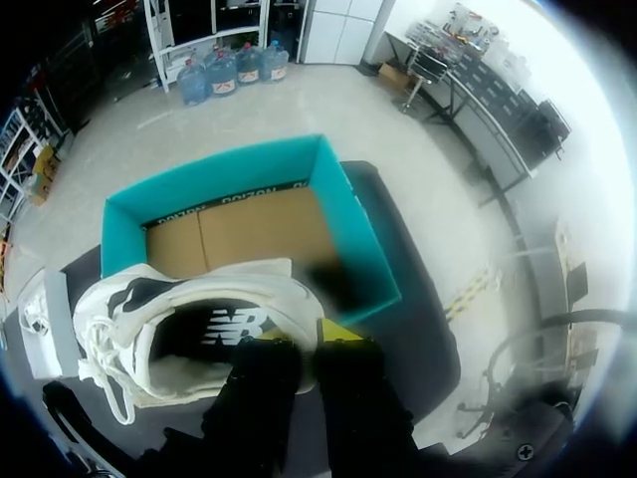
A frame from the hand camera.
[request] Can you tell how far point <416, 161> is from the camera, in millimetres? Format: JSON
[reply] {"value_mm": 1645}
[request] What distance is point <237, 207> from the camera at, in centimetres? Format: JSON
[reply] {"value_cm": 41.5}
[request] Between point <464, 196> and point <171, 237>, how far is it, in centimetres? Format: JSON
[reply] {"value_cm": 222.8}
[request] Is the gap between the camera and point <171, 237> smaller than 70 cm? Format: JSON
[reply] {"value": true}
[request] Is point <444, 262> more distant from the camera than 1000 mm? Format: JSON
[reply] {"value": true}
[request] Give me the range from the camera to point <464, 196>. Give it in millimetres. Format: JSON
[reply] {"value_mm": 1632}
